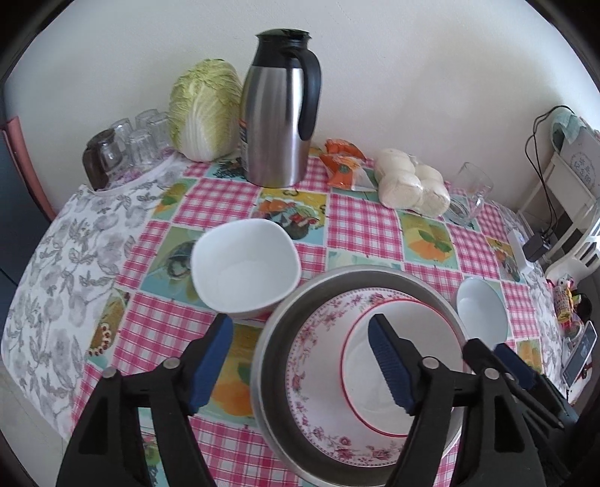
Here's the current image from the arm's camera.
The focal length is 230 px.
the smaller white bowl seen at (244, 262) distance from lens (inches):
11.6
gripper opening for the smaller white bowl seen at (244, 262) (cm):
11.0
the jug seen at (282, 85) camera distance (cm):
25.6
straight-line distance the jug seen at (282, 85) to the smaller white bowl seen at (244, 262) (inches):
10.1
